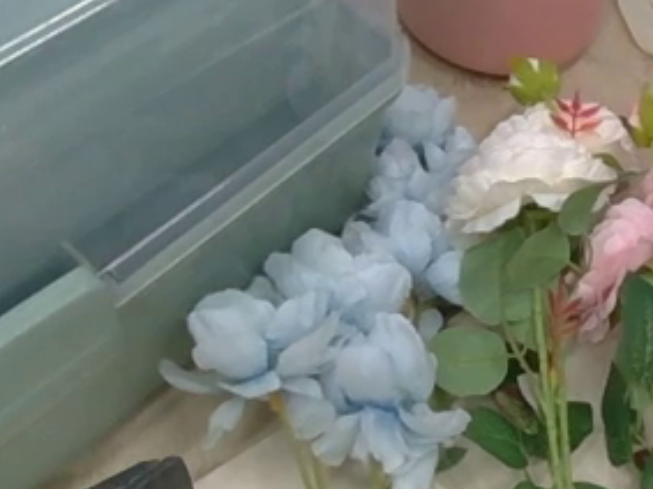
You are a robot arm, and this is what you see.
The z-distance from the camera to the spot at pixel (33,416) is 35.8 centimeters.
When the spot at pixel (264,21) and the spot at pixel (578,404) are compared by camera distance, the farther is the spot at pixel (578,404).
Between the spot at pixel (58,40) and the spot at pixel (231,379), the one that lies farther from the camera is the spot at pixel (231,379).
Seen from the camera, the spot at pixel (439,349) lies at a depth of 44.4 centimeters.
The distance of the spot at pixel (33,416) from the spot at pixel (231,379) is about 7.4 centimeters.
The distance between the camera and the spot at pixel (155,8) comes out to 32.0 centimeters.
